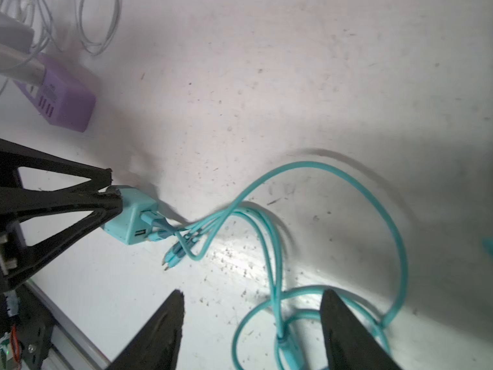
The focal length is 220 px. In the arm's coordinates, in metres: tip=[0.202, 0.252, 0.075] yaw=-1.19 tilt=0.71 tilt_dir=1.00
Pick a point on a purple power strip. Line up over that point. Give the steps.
Purple power strip: pixel (63, 101)
Spot straight below the gripper: (292, 260)
Offset right in the picture ≈ -0.249 m
Offset up in the picture ≈ 0.140 m
Picture right, in the arm's axes = (cos(yaw), sin(yaw)) = (cos(-1.19), sin(-1.19)) = (0.372, -0.928)
Picture up, in the arm's axes = (-sin(yaw), cos(yaw)) = (0.928, 0.372)
Move = offset right × picture right + offset up × picture up = -0.249 × (0.372, -0.928) + 0.140 × (0.928, 0.372) = (0.037, 0.283) m
Goal = tip + move = (0.202, 0.252) + (0.037, 0.283) = (0.239, 0.535) m
Length of the move = √(0.037² + 0.283²) = 0.285 m
Already lined up (within 0.02 m)? 0.285 ≥ 0.02, so no
